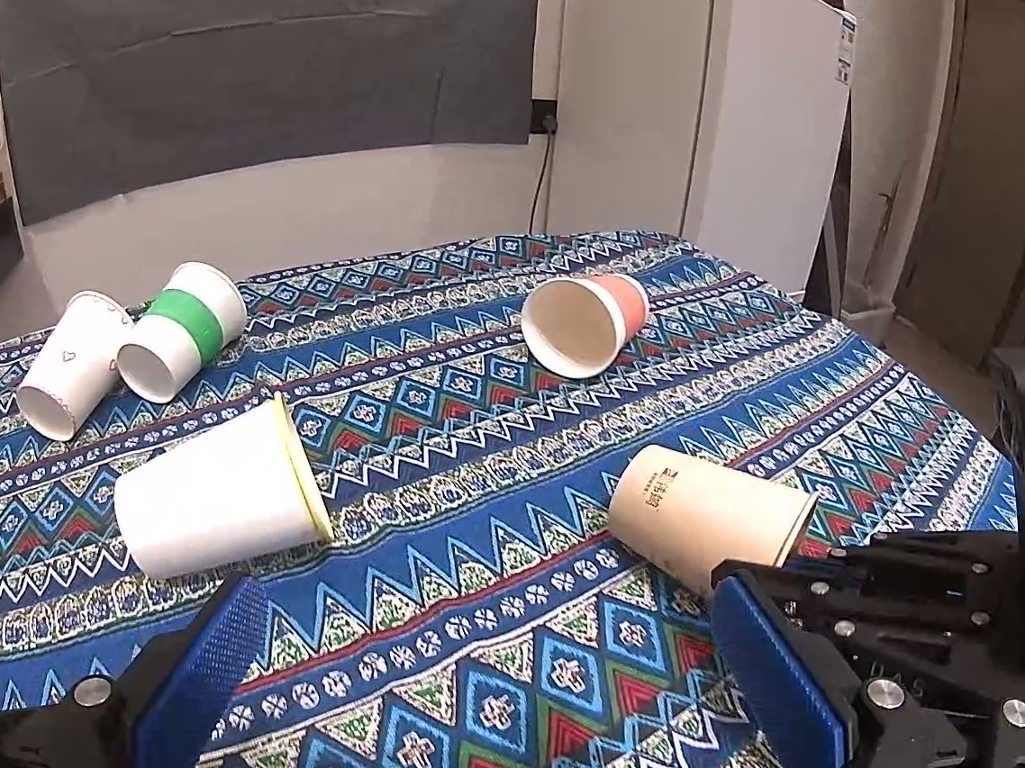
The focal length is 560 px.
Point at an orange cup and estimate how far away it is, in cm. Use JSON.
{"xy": [584, 325], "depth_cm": 38.4}
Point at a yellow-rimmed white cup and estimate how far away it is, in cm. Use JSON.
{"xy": [219, 501], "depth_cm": 21.2}
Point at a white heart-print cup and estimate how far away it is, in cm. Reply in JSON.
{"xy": [70, 365], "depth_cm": 29.3}
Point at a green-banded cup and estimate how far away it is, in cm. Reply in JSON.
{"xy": [183, 343], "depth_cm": 33.6}
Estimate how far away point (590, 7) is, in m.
0.973
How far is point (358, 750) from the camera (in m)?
0.183
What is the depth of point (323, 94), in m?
0.956
